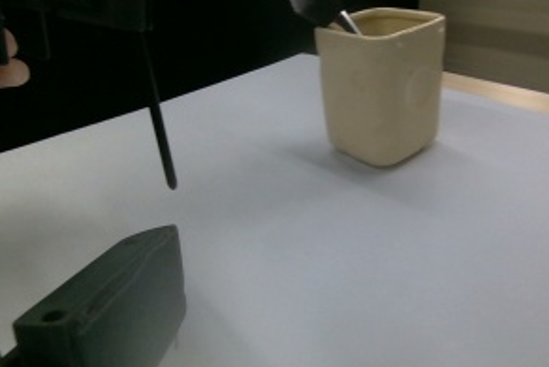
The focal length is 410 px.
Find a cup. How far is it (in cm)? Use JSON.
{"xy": [380, 63], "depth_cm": 28.7}
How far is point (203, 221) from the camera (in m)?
0.313
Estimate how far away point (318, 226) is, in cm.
29.4
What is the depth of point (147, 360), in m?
0.074
